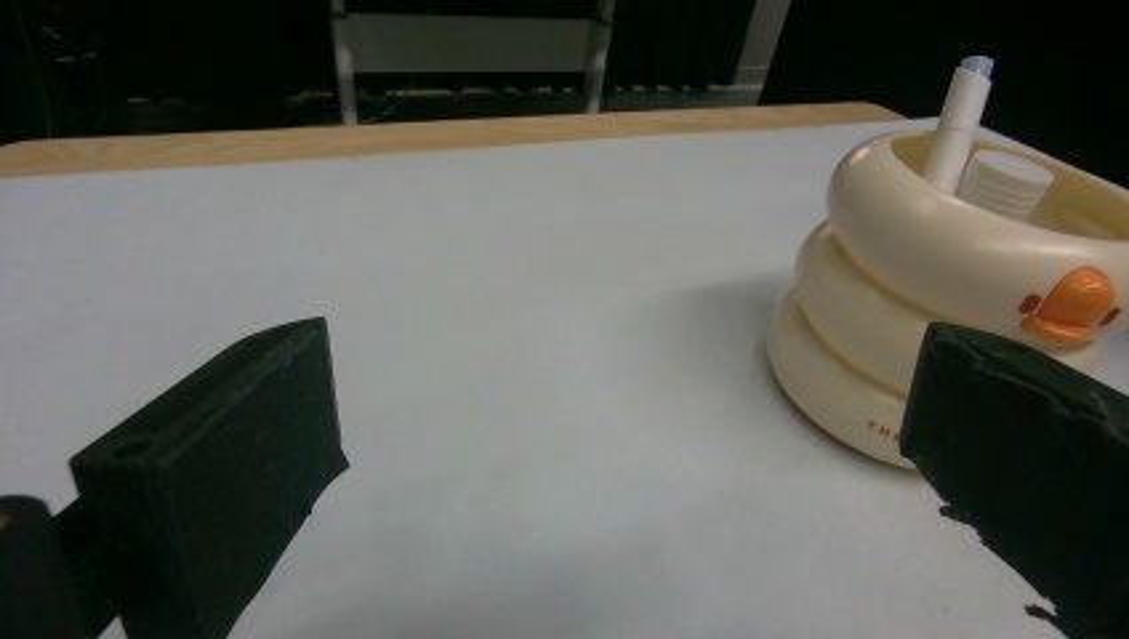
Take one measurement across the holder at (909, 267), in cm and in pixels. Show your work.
Actual span: about 12.9 cm
Edges: (815, 423), (1060, 164)
Span in the image = sqrt((1060 - 815)^2 + (423 - 164)^2) = 357 px
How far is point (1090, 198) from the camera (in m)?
0.201
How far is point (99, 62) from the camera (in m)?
1.428
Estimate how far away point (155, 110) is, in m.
1.662
